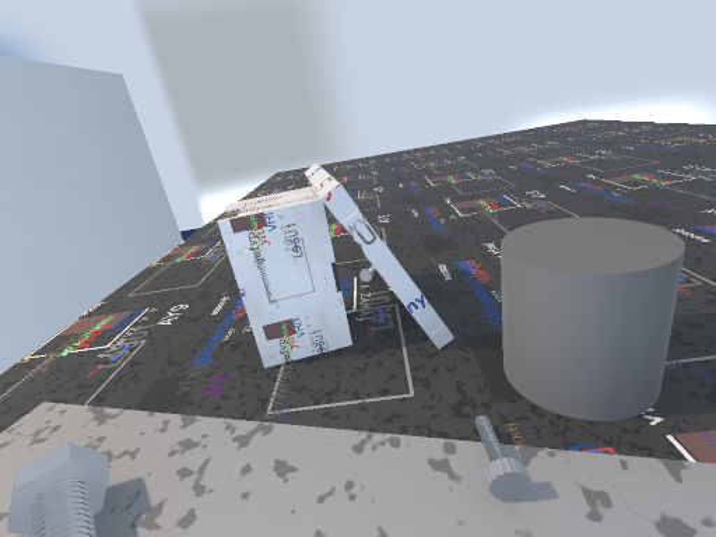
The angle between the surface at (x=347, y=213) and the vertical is 0 degrees.
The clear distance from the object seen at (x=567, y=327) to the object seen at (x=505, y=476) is 1 inch.
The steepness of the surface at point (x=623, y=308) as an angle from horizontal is 90 degrees.
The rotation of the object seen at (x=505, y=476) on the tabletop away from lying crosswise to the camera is 89 degrees.
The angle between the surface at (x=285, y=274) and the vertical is 0 degrees.
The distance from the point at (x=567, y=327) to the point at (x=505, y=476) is 2 inches.
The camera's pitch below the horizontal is 22 degrees.
